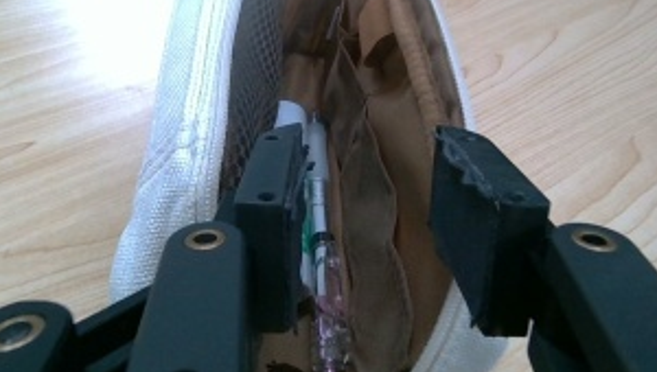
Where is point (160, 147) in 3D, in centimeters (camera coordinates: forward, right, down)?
(11.2, -4.0, -0.9)

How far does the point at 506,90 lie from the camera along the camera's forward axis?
0.30m

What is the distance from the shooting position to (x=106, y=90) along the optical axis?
0.26m

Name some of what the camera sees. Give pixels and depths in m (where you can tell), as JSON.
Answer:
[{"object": "wooden pencil", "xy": [410, 36], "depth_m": 0.158}, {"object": "green band", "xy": [307, 243]}]

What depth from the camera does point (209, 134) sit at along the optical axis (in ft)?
0.31

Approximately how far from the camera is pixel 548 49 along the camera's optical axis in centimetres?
33.4

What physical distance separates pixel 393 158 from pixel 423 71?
31mm

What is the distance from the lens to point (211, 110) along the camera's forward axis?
0.340ft

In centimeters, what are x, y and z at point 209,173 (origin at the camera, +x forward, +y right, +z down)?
(8.9, -2.2, -0.2)

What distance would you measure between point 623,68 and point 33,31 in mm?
390

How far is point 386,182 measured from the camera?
0.16 meters

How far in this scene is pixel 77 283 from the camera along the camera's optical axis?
0.19 metres

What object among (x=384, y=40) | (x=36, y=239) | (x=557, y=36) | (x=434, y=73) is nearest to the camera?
(x=434, y=73)

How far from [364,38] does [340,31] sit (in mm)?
39

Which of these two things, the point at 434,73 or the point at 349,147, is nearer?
the point at 434,73

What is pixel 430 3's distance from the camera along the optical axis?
153 mm

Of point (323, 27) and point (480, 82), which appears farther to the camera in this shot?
point (480, 82)

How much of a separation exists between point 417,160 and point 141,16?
24.1 centimetres
